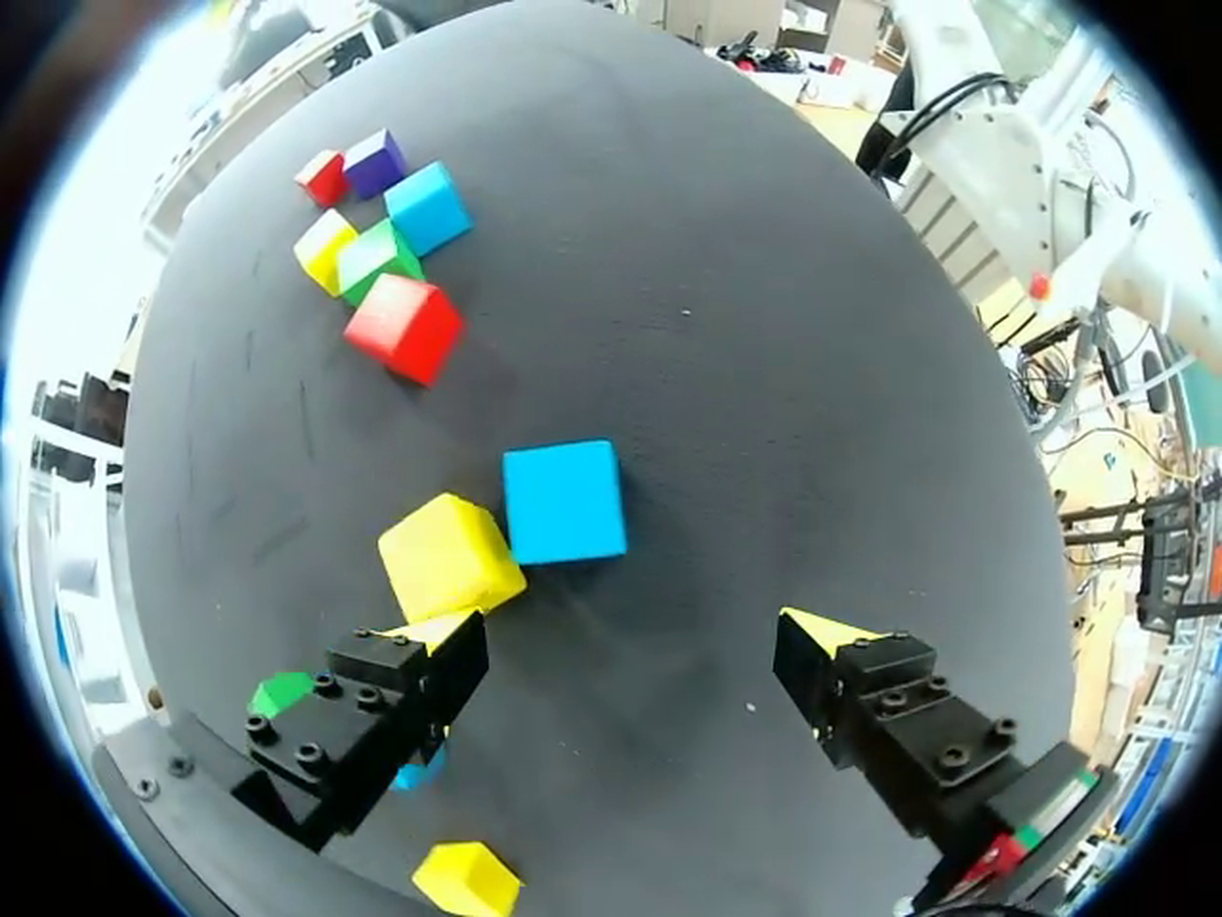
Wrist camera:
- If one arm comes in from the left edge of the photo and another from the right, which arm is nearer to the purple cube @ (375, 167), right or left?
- left
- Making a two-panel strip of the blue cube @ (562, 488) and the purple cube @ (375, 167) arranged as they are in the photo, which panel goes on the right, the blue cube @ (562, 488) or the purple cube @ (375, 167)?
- the blue cube
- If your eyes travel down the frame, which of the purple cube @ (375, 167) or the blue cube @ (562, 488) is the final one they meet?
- the blue cube
